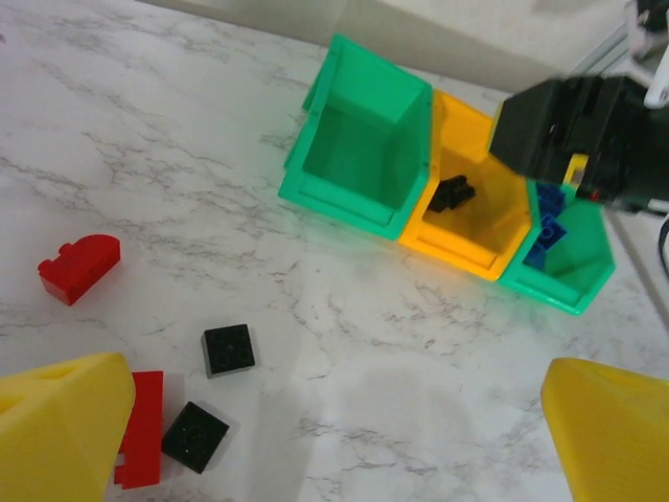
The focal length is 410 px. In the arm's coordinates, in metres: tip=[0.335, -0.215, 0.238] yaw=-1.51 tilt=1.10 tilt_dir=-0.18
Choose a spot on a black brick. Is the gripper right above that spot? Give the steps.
Black brick: at (195, 434)
Spot straight below the gripper: (197, 442)
Gap right in the picture ≈ -0.002 m
Gap up in the picture ≈ 0.004 m
Picture right, in the arm's axes = (cos(yaw), sin(yaw)) = (cos(-1.51), sin(-1.51)) = (0.061, -0.998)
Picture up, in the arm's axes = (-sin(yaw), cos(yaw)) = (0.998, 0.061)
Move = gap right × picture right + gap up × picture up = -0.002 × (0.061, -0.998) + 0.004 × (0.998, 0.061) = (0.004, 0.002) m
Goal = tip + move = (0.335, -0.215) + (0.004, 0.002) = (0.339, -0.213) m
Length of the move = √(0.004² + 0.002²) = 0.004 m
Lined up (within 0.02 m)? 0.004 < 0.02, so yes
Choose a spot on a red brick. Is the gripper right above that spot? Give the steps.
Red brick: at (142, 426)
Spot straight below the gripper: (197, 442)
Gap right in the picture ≈ -0.035 m
Gap up in the picture ≈ 0.006 m
Picture right, in the arm's axes = (cos(yaw), sin(yaw)) = (cos(-1.51), sin(-1.51)) = (0.061, -0.998)
Picture up, in the arm's axes = (-sin(yaw), cos(yaw)) = (0.998, 0.061)
Move = gap right × picture right + gap up × picture up = -0.035 × (0.061, -0.998) + 0.006 × (0.998, 0.061) = (0.004, 0.035) m
Goal = tip + move = (0.335, -0.215) + (0.004, 0.035) = (0.339, -0.180) m
Length of the move = √(0.004² + 0.035²) = 0.035 m
Lined up (within 0.02 m)? 0.035 ≥ 0.02, so no
